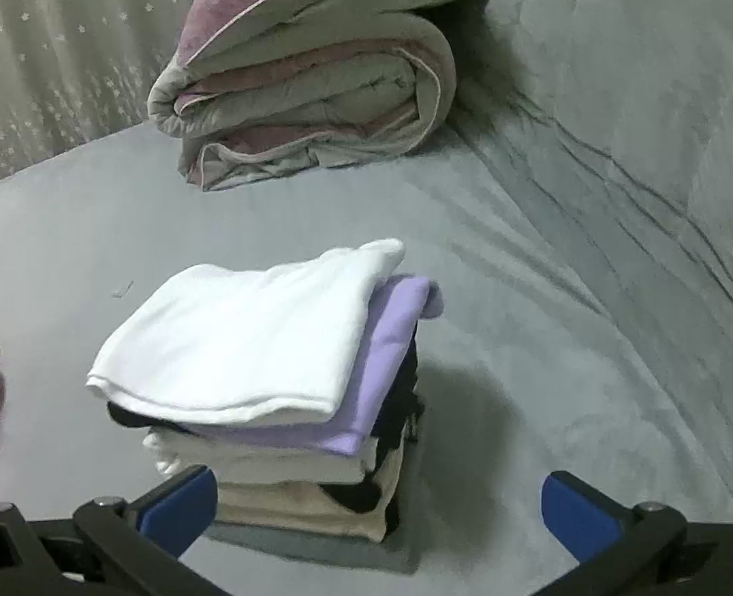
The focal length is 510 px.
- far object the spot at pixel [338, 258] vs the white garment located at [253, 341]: The spot at pixel [338, 258].
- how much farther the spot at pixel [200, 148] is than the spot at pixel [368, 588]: 0.490 m.
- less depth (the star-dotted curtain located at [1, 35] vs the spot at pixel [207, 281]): The spot at pixel [207, 281].
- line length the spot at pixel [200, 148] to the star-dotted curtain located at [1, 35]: 1.634 m.
